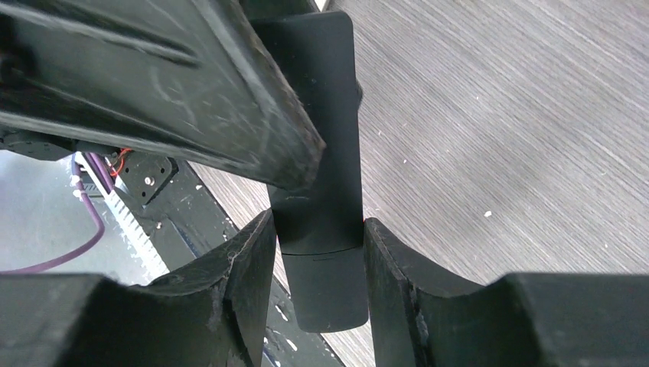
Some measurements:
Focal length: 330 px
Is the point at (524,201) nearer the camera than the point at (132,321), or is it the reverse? The point at (132,321)
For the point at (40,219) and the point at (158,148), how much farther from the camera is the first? Approx. 38.2 centimeters
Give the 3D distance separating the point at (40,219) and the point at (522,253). Approx. 59.8 centimeters
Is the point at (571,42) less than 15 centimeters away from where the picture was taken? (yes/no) No
